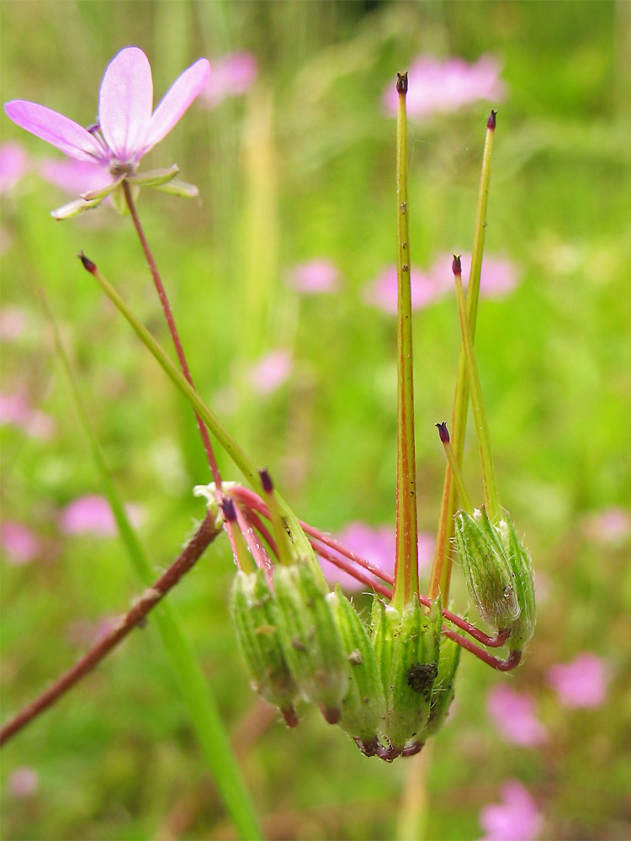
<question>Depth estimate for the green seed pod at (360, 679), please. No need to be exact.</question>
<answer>6cm.</answer>
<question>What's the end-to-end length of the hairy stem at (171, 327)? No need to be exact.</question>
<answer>2cm.</answer>
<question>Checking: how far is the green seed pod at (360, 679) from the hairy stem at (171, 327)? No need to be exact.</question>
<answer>2cm.</answer>
